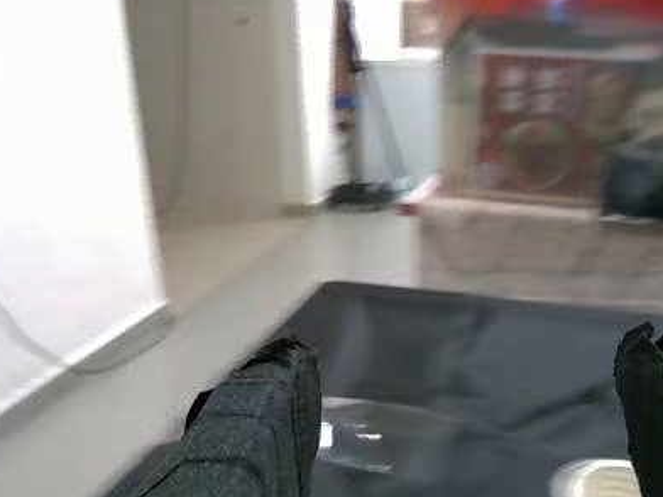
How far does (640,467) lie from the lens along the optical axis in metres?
0.09

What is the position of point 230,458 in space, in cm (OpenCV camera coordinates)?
(-1.0, 2.2, 7.1)

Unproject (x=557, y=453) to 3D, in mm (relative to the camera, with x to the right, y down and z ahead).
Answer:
(123, 112, 359)

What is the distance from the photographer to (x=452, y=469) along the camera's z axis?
35.1cm

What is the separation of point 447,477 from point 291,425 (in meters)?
0.28

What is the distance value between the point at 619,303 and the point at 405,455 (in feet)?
1.94

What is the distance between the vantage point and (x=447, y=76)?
2.974 ft

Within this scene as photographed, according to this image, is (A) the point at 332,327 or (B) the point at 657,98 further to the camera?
(B) the point at 657,98

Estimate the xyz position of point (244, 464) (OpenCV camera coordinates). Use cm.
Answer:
(-0.9, 2.2, 7.0)

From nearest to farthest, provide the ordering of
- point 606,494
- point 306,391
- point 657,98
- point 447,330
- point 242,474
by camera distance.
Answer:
point 242,474 → point 306,391 → point 606,494 → point 447,330 → point 657,98

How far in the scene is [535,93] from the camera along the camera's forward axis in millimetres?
856

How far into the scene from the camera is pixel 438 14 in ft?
2.91

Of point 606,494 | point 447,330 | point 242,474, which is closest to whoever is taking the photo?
point 242,474

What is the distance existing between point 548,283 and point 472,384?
0.49 meters

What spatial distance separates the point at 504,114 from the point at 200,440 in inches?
33.77

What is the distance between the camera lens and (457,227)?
908 millimetres

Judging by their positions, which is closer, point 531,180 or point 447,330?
point 447,330

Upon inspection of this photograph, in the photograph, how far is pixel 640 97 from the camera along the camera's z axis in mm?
811

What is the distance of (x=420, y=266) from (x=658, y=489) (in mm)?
867

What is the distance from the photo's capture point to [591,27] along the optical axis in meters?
0.82

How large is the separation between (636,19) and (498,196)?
0.886 feet

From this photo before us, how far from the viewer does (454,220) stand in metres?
0.91

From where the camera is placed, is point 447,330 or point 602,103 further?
point 602,103
